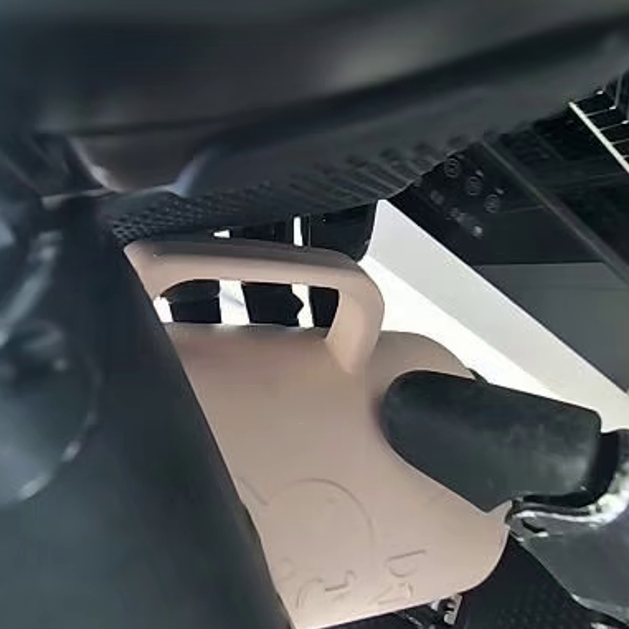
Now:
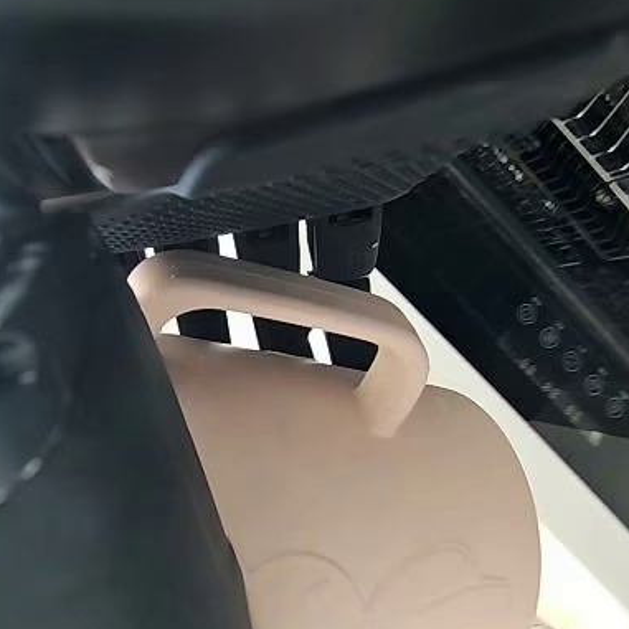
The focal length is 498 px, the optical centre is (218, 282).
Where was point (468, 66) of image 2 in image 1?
on the gripper
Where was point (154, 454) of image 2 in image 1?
on the gripper
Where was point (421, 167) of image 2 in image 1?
on the gripper
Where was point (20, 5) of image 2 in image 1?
on the gripper
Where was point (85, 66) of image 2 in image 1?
on the gripper
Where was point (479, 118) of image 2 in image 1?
on the gripper
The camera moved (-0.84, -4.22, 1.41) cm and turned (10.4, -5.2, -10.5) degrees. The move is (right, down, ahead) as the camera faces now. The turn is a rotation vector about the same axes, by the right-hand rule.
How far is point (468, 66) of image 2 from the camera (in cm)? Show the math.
Match in image 1: it moves with the camera, so can't triangulate
Depth ≈ 5.3 cm
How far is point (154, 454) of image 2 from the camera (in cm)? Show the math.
Match in image 1: it moves with the camera, so can't triangulate
Depth ≈ 6.5 cm
